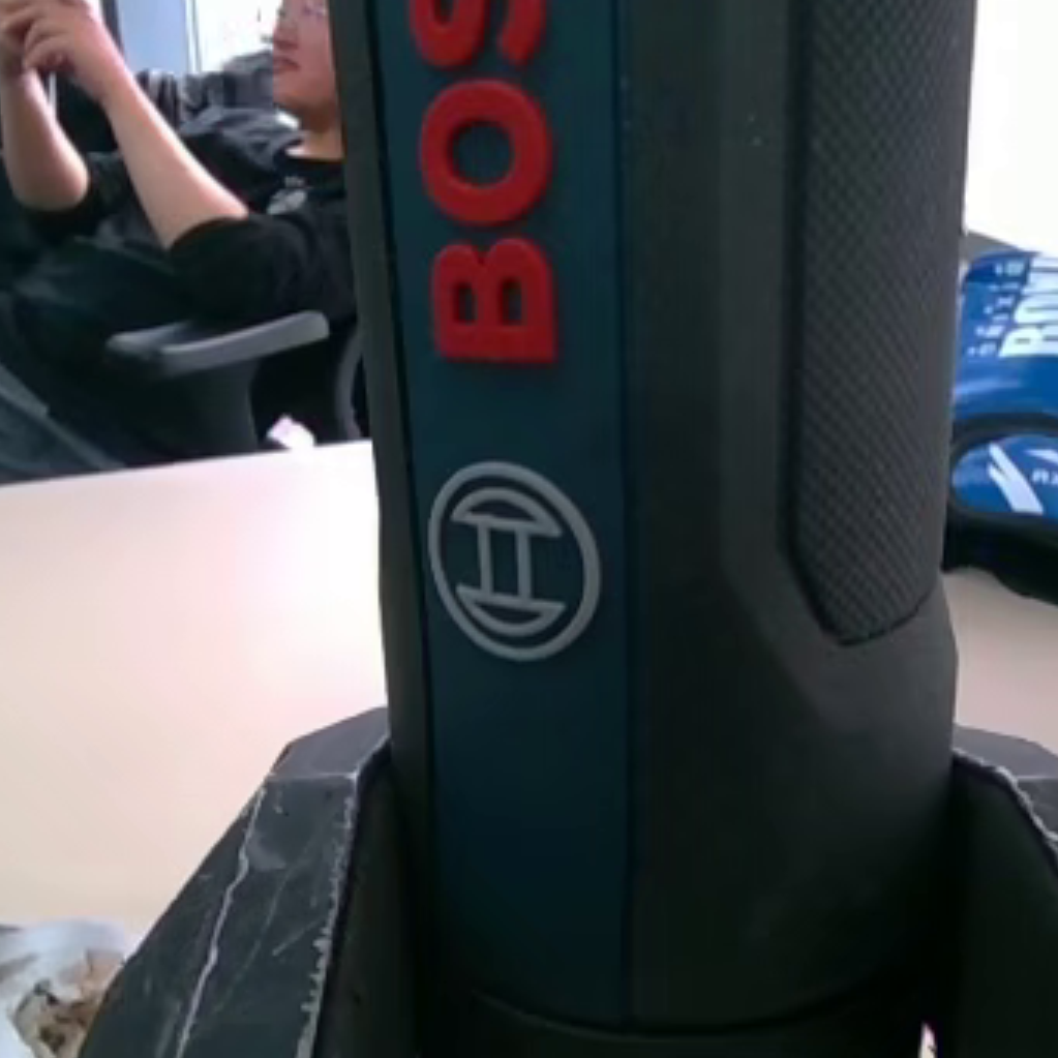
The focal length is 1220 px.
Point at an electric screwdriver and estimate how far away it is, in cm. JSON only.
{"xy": [656, 103], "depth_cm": 5.9}
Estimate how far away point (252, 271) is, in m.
1.229
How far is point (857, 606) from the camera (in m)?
0.068
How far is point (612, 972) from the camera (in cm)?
7.5
